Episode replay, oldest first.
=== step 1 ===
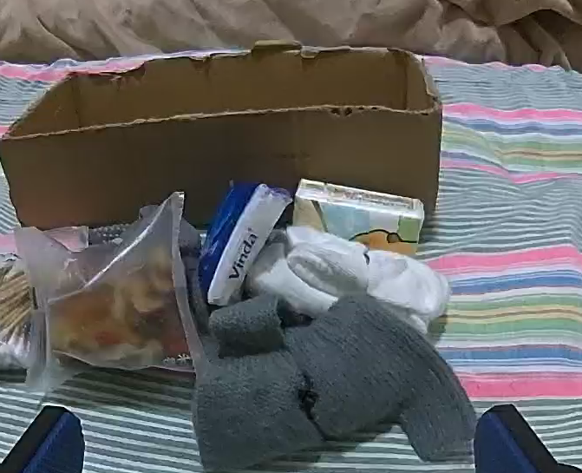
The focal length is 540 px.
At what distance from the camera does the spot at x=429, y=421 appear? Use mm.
210mm
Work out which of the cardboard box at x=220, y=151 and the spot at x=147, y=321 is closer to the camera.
the spot at x=147, y=321
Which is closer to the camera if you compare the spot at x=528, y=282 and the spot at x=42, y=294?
the spot at x=42, y=294
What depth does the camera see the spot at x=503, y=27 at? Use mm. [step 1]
488mm
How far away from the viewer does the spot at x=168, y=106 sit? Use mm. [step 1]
386mm
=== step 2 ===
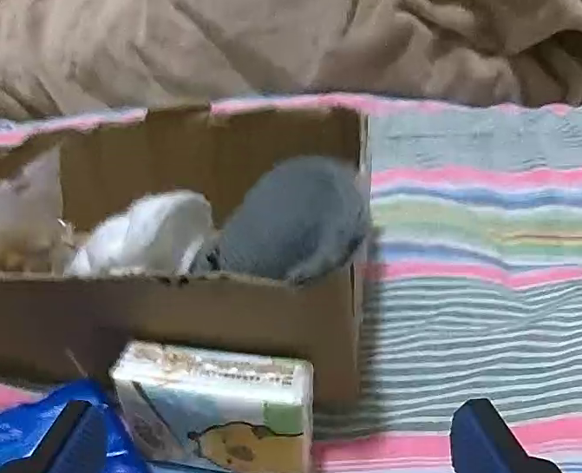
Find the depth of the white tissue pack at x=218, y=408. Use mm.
157mm
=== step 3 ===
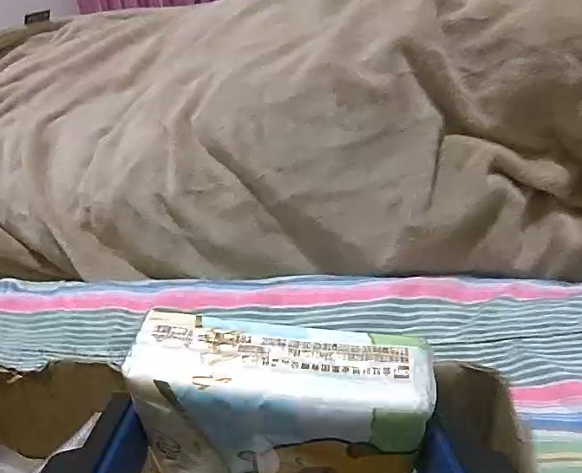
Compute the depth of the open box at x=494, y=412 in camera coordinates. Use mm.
177mm
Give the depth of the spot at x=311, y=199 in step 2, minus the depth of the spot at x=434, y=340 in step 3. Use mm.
-116mm
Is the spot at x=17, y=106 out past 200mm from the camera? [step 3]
yes
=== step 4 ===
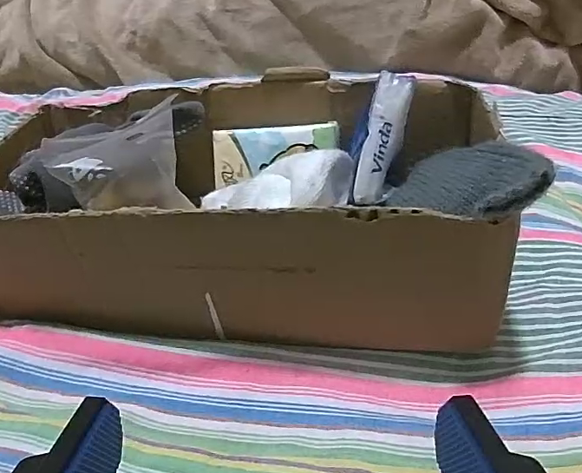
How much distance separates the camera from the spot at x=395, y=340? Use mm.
202mm
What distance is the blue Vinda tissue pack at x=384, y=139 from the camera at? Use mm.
199mm
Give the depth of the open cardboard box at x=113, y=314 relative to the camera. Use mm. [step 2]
176mm
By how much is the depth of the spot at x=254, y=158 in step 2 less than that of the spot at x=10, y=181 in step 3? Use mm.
195mm
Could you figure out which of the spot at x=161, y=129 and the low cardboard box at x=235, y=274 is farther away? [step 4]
the spot at x=161, y=129
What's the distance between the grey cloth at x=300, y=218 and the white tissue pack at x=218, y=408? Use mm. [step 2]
65mm
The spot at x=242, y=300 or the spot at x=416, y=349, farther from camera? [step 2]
the spot at x=416, y=349
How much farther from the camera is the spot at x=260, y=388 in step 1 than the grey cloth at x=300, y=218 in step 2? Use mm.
30mm
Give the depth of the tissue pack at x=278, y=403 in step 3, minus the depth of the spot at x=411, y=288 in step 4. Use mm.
-83mm
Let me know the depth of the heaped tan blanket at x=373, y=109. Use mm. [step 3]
326mm
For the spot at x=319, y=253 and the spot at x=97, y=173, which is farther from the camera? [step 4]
the spot at x=97, y=173
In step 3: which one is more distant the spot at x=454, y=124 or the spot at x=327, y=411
the spot at x=454, y=124
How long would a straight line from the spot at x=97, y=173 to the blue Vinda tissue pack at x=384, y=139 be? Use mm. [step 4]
118mm
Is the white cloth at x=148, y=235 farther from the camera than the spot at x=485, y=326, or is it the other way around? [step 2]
the spot at x=485, y=326
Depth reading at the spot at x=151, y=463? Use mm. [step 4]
174mm
